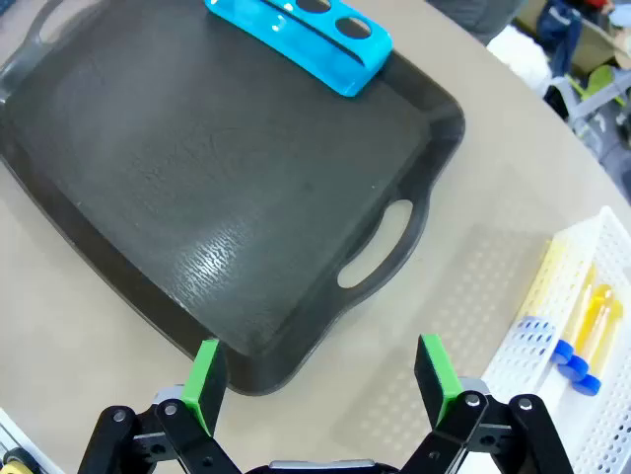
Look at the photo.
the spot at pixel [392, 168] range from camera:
283 millimetres
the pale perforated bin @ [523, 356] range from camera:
238 millimetres
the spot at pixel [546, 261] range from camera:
292 millimetres
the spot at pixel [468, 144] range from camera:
303 millimetres
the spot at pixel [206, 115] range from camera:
264 millimetres
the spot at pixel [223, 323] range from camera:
244 millimetres
